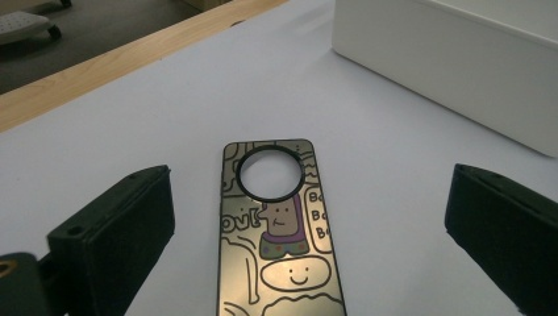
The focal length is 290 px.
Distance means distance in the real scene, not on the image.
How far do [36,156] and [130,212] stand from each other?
26.2 centimetres

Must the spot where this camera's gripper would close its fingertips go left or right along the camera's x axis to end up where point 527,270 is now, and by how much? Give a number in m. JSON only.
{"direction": "right", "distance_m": 0.040}

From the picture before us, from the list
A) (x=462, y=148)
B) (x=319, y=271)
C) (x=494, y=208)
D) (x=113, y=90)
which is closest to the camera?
(x=494, y=208)

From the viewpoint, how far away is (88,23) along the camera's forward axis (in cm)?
156.8

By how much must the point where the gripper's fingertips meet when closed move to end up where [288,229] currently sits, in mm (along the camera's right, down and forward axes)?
(-3, 44, 90)

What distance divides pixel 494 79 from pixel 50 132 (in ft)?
1.340

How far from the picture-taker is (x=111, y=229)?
6.1 centimetres

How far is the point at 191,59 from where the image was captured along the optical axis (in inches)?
13.59

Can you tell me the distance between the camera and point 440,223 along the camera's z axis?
21.9 centimetres

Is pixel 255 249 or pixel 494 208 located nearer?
pixel 494 208

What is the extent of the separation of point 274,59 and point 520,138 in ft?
0.867

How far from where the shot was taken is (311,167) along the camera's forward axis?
0.780 ft

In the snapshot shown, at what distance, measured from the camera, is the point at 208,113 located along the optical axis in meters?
0.289

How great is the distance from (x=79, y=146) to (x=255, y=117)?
0.165m

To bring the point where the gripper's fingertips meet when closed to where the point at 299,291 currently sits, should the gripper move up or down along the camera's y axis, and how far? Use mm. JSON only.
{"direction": "down", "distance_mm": 77}

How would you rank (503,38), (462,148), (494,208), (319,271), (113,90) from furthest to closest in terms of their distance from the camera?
1. (113,90)
2. (462,148)
3. (503,38)
4. (319,271)
5. (494,208)

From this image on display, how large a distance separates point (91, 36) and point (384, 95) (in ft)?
5.611

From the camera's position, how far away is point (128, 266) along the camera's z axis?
0.221ft

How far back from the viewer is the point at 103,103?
0.973 feet

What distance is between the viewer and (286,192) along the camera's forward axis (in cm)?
23.5

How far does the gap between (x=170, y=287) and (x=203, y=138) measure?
13.1cm

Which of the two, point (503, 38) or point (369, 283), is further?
point (503, 38)

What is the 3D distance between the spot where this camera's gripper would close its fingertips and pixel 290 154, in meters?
0.136

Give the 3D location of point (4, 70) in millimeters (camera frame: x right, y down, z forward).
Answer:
(-1270, -405, 1314)

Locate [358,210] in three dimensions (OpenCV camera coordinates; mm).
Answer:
(63, 41, 226)

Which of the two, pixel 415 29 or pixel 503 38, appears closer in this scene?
pixel 503 38

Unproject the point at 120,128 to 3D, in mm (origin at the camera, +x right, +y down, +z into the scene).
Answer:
(-154, -29, 275)
